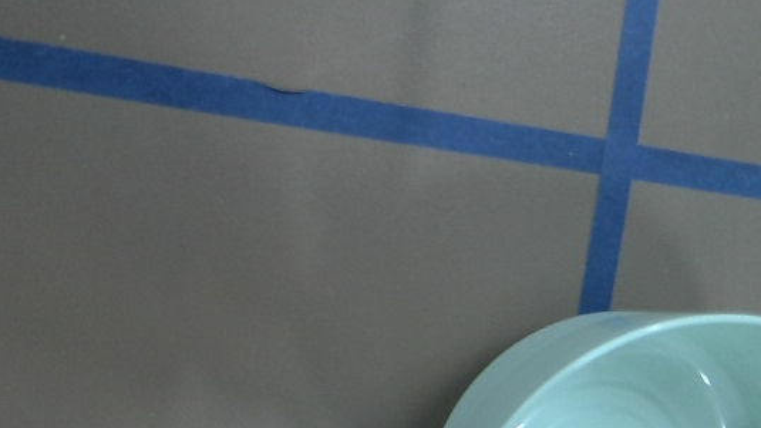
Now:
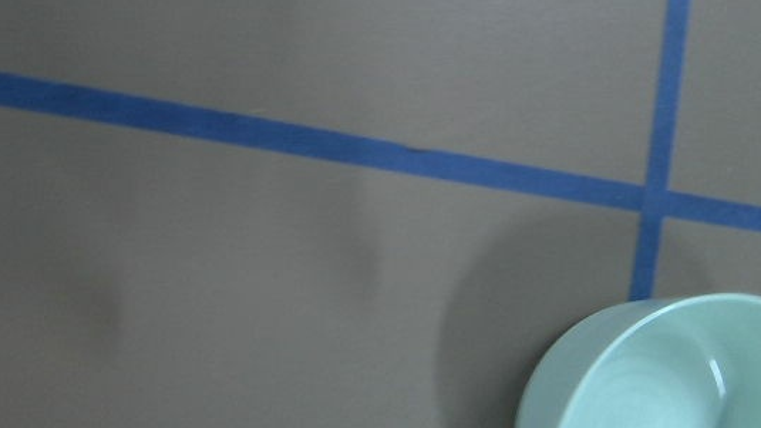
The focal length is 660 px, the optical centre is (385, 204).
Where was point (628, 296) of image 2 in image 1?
[581, 289]
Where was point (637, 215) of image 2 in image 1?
[596, 178]
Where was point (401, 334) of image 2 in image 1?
[272, 336]
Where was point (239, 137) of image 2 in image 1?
[37, 74]
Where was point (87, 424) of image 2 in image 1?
out of view
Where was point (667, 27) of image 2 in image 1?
out of view
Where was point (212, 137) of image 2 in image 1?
[0, 74]
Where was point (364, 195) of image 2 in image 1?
[216, 153]
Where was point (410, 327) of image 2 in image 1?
[284, 327]
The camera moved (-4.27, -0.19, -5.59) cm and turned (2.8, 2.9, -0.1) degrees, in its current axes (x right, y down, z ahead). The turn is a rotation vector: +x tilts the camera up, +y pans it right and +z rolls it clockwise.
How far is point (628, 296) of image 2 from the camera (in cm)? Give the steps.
In image 1: (581, 289)
Lens distortion: small
Without the rotation = (581, 289) rotated by (-2.8, -2.9, 0.1) degrees = (546, 321)
Disparity in x = 546 - 628 = -82 px
Pixels from centre = 546 - 385 = 161 px
Depth = (focal length * move right - pixels from centre * move ahead) / disparity = (660 * (-4.27) - 161 * (-5.59)) / (-82) = (-2818.2 - (-899.99)) / (-82) = -1918.21 / (-82) = 23.4 cm
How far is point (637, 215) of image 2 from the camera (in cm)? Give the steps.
In image 1: (596, 178)
Lens distortion: small
Without the rotation = (596, 178) rotated by (-2.8, -2.9, 0.1) degrees = (560, 211)
Disparity in x = 560 - 637 = -77 px
Pixels from centre = 560 - 385 = 175 px
Depth = (focal length * move right - pixels from centre * move ahead) / disparity = (660 * (-4.27) - 175 * (-5.59)) / (-77) = (-2818.2 - (-978.25)) / (-77) = -1839.95 / (-77) = 23.9 cm
